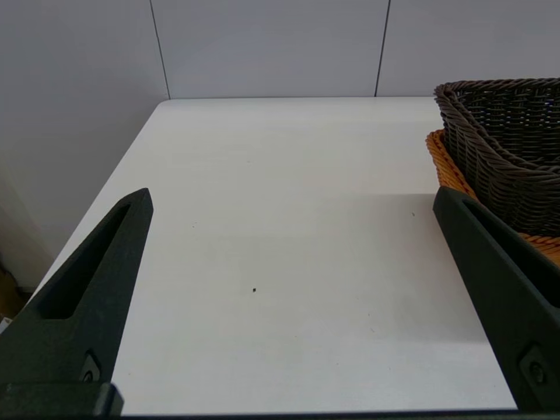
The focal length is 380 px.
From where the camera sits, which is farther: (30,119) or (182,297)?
(30,119)

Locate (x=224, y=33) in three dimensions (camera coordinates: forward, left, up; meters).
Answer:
(0.660, 0.097, 0.310)

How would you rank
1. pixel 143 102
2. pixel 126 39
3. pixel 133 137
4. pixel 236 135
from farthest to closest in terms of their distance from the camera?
pixel 133 137, pixel 143 102, pixel 126 39, pixel 236 135

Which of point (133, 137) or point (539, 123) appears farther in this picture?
point (133, 137)

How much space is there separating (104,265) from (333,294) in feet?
0.98

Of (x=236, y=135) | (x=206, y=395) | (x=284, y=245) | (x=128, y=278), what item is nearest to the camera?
(x=128, y=278)

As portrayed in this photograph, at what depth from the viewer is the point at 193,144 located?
58.7cm

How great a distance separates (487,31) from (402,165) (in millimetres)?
328

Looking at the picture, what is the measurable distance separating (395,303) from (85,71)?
683 mm

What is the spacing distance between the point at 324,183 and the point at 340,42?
0.31 meters

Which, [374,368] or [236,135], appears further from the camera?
[236,135]

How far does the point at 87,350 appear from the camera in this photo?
73 mm

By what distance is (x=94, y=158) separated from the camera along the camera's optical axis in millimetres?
822

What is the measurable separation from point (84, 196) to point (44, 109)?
0.22m

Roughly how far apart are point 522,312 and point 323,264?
312 mm

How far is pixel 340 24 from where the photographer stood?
64.9cm

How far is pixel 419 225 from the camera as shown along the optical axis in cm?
44.1

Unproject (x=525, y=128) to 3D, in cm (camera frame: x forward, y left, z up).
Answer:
(43.2, -27.8, 9.2)

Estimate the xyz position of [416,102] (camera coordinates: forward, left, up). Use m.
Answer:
(0.710, -0.255, 0.201)

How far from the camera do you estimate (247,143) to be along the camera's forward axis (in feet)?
1.93

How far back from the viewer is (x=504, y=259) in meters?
0.09

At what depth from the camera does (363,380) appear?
0.972ft

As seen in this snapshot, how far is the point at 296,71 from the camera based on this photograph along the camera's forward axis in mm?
700
